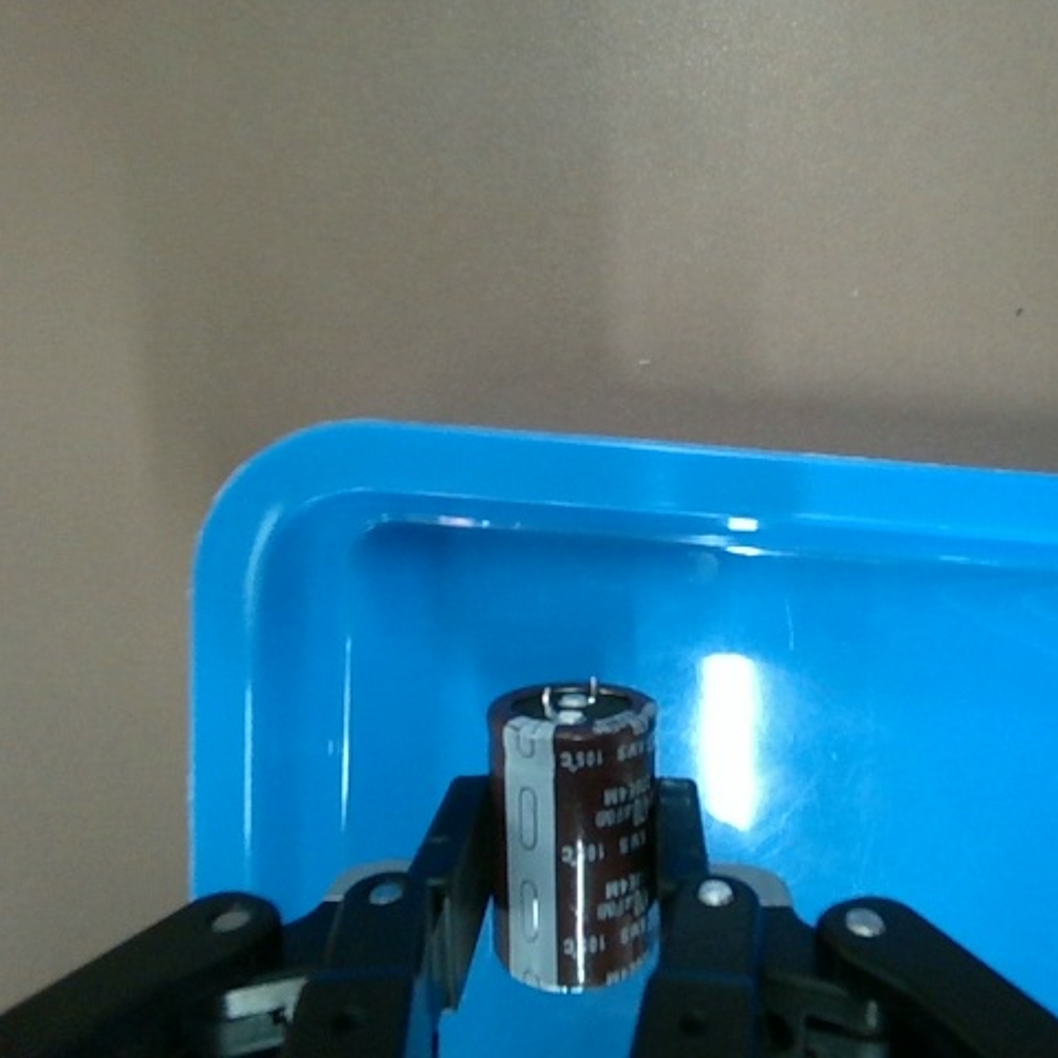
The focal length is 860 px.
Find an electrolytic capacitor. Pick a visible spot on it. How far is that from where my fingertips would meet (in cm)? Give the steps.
Where the fingertips would meet: pixel (570, 861), depth ≈ 16.4 cm
Electrolytic capacitor: pixel (576, 774), depth ≈ 13.7 cm
Forward = object depth − fingertip depth = 13.7 − 16.4 = -2.7 cm
Right of the fingertips ≈ 0.3 cm
Down from the fingertips ≈ -2.4 cm
Distance = √(forward² + right² + down²) = √((-2.7)² + 0.3² + (-2.4)²) = 3.6 cm
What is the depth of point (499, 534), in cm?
20.4
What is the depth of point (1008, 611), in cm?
21.0
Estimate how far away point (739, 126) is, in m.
0.193
